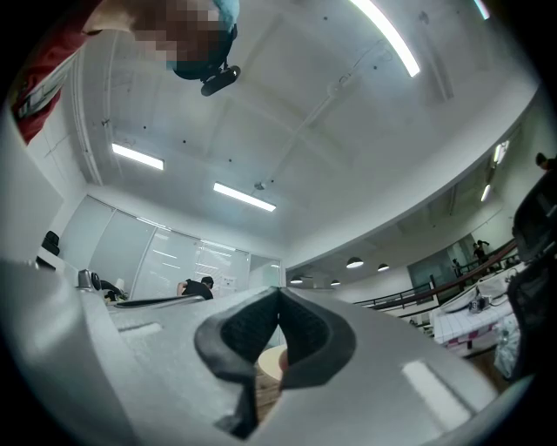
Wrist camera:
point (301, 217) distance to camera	3.88 m
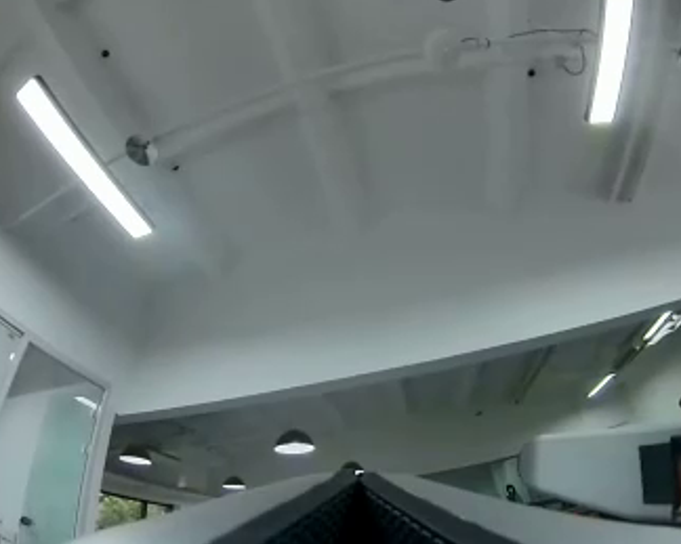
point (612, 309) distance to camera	2.02 m
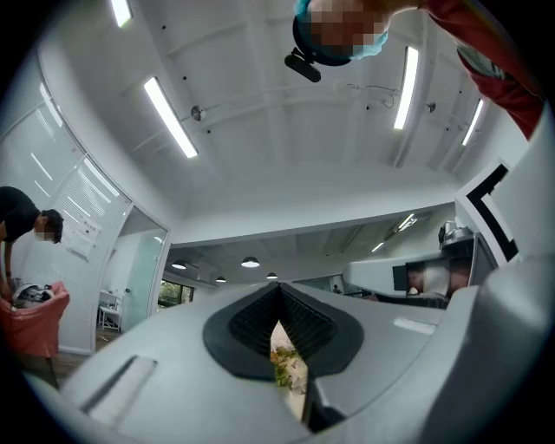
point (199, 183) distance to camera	2.95 m
